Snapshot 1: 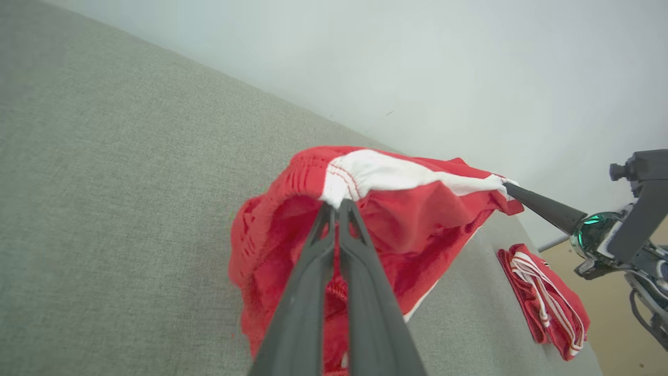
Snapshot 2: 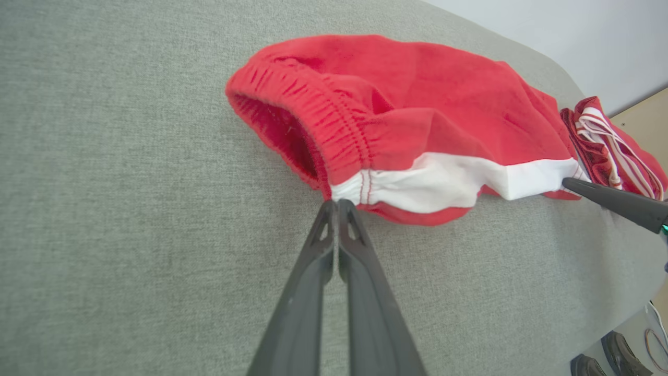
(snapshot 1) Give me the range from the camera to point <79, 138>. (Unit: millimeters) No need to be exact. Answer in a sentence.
It's 181 mm away.

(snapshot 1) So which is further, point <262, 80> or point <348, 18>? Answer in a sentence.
That would be point <262, 80>.

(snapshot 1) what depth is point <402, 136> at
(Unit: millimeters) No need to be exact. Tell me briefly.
645 mm from the camera.

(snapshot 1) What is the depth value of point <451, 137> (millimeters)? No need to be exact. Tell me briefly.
Approximately 663 mm.

